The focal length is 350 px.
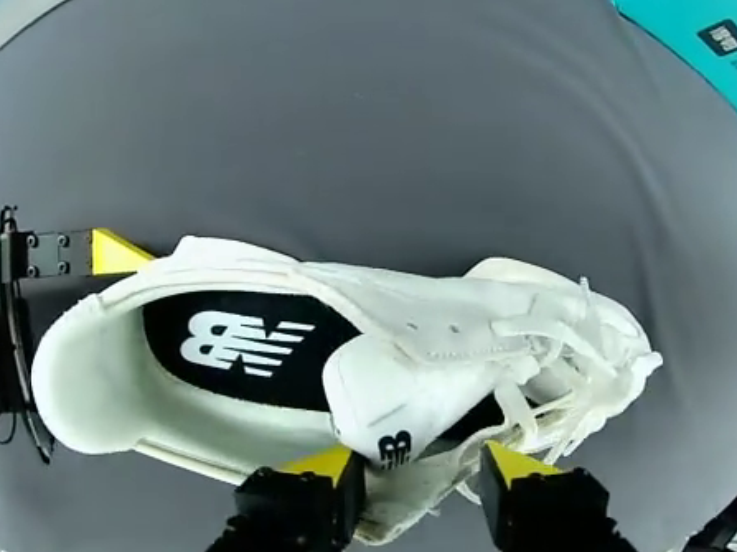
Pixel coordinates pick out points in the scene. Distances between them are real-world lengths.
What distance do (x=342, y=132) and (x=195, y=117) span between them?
93mm

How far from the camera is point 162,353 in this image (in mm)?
138

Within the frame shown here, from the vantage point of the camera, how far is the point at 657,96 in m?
0.21

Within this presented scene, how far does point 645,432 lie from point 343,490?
295 millimetres

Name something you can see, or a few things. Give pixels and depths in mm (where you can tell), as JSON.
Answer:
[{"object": "dark insole", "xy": [243, 348], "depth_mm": 140}, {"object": "laces", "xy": [572, 348]}, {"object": "tongue", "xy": [386, 397], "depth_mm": 102}]

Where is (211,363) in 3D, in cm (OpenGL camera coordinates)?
(-7.1, -3.7, -14.1)

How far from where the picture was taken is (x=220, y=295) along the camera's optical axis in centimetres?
13.2

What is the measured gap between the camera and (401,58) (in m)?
0.19

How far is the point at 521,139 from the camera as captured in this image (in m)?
0.20

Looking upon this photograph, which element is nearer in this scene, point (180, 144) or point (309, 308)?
point (309, 308)

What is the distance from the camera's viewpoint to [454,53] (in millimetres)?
194

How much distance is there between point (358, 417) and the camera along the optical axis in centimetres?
10.2

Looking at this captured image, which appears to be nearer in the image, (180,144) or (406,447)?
(406,447)

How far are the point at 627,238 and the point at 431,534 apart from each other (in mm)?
268

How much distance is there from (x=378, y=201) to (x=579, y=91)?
185 millimetres

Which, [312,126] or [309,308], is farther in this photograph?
[312,126]

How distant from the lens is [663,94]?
21.6 centimetres

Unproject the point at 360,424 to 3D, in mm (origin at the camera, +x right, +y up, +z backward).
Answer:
(-4, -46, -102)
